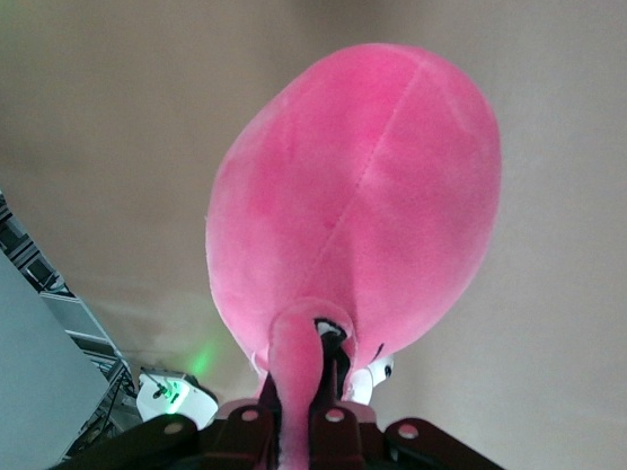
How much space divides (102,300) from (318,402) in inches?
37.45

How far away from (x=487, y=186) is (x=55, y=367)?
1.141 meters

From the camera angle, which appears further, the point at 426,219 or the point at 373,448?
the point at 426,219

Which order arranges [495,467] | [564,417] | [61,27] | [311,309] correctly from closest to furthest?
[495,467], [311,309], [61,27], [564,417]

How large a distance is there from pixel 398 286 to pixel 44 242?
0.893 metres

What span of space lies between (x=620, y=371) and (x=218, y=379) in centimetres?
81.5

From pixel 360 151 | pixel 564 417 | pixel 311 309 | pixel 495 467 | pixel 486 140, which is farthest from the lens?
pixel 564 417

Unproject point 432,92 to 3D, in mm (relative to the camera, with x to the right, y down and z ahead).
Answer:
(49, -58, 177)

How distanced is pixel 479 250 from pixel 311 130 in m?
0.090

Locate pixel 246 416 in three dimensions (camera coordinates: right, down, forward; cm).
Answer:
(-1.8, 4.9, 11.9)

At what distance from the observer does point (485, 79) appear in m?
0.396

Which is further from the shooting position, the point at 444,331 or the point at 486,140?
the point at 444,331

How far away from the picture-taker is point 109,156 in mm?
629

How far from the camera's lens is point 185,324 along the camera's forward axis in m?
0.908

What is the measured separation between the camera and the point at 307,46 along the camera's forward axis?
0.432 meters

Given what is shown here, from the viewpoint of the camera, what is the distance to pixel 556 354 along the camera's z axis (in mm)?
620

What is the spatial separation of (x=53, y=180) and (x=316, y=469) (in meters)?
0.762

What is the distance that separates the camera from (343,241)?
15.5 cm

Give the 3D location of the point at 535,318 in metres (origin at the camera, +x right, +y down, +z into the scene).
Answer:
(0.304, 0.114, 0.584)

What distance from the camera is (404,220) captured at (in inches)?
6.47

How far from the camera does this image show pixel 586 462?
78.9cm

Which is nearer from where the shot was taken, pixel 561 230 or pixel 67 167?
pixel 561 230

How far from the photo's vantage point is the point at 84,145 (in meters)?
0.632
